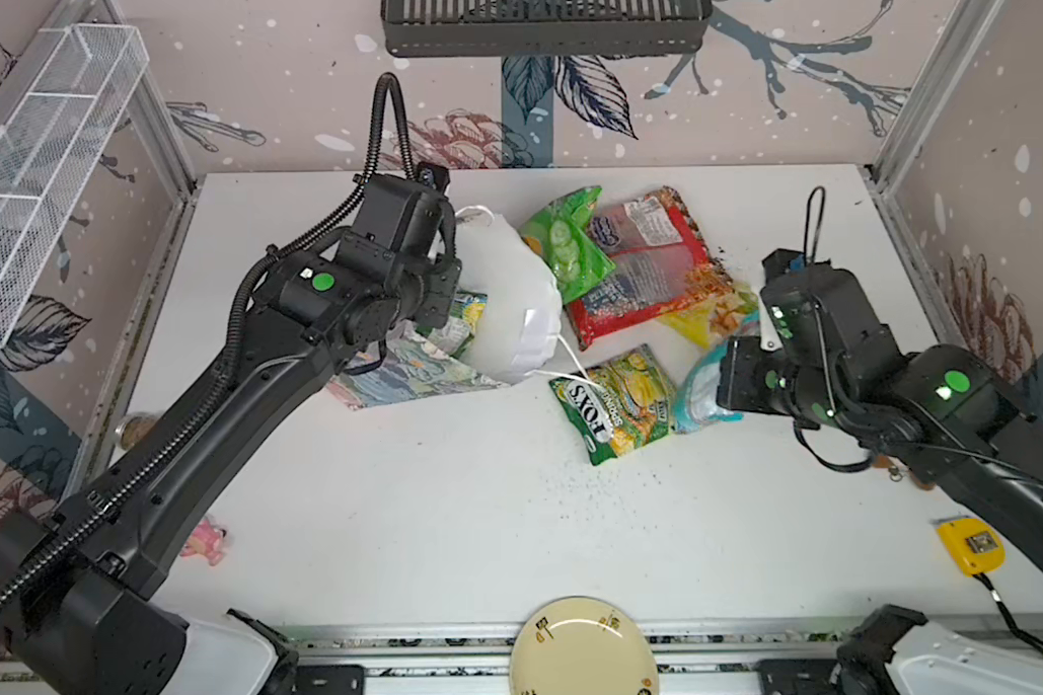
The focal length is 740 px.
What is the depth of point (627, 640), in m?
0.78
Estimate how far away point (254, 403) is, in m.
0.47
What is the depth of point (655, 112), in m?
1.20
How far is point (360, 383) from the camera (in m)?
0.89
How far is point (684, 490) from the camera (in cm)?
90.1
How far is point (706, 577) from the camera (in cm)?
84.0
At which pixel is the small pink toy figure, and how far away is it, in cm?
(206, 542), 83.2 cm
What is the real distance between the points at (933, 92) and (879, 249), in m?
0.25
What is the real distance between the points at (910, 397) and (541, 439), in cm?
52.9
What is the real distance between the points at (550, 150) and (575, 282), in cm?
36.3
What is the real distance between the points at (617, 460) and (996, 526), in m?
0.47
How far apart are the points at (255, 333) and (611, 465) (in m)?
0.55
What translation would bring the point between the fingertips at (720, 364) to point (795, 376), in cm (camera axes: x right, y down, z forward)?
1.5, -1.6, -15.2
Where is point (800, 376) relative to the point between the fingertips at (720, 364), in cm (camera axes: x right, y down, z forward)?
1.6, -1.7, -16.0
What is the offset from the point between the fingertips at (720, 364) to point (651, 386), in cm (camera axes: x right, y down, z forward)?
-2.9, 6.2, 19.7
